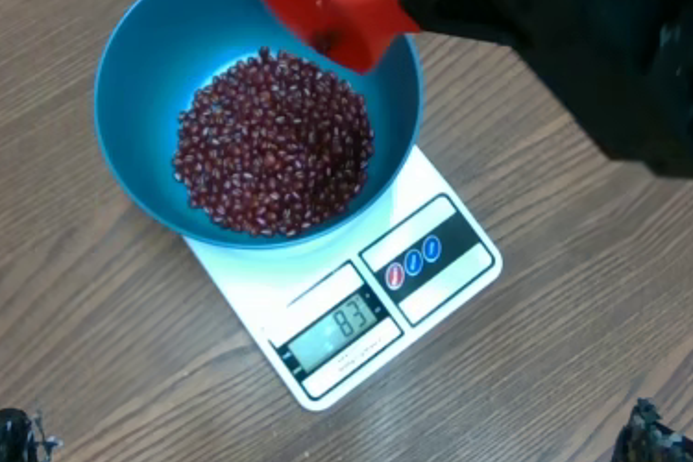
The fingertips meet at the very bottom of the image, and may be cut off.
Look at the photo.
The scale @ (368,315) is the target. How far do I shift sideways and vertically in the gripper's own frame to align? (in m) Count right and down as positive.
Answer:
[0.021, 0.130]
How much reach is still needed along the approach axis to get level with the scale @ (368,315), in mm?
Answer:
231
